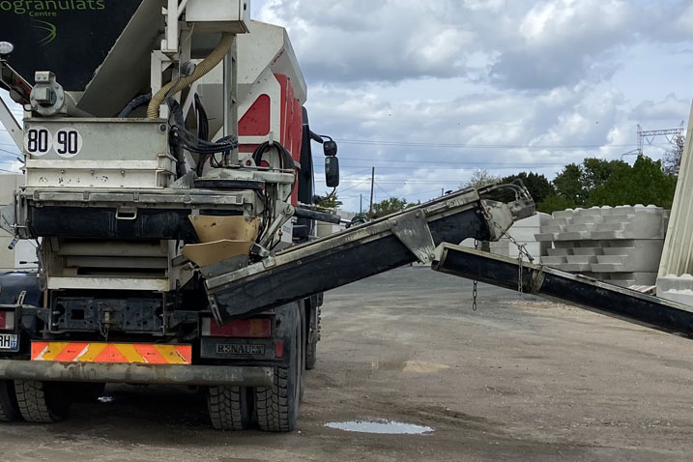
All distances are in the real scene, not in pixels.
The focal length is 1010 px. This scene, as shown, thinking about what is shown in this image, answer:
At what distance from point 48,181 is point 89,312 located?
3.28ft

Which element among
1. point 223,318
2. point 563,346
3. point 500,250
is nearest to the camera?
point 223,318

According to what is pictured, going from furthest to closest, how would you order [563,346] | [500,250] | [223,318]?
[500,250]
[563,346]
[223,318]

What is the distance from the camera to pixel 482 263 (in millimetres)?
6802

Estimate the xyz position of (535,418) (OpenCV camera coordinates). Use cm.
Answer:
(166, 164, 908)

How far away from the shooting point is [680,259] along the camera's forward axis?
25455 mm

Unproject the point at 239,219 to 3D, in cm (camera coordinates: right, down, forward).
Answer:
(-74, -8, 693)

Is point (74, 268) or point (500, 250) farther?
point (500, 250)

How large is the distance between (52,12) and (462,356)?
8123mm

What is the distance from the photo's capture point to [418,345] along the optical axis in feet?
49.2

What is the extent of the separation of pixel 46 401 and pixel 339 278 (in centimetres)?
274

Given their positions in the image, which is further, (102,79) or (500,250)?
(500,250)

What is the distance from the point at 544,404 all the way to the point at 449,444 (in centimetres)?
239

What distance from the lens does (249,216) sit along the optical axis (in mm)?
7020

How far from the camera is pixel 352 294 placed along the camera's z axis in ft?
92.5

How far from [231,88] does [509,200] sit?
8.74 feet

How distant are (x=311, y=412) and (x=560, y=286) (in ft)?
9.86

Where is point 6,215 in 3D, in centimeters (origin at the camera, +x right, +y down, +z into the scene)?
(-242, -11, 713)

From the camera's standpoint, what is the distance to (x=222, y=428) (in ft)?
25.7

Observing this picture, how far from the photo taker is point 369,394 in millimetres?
10187

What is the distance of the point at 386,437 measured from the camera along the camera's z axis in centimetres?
794

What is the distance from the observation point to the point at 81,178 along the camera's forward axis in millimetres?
7114

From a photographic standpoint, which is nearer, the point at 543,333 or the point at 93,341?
the point at 93,341
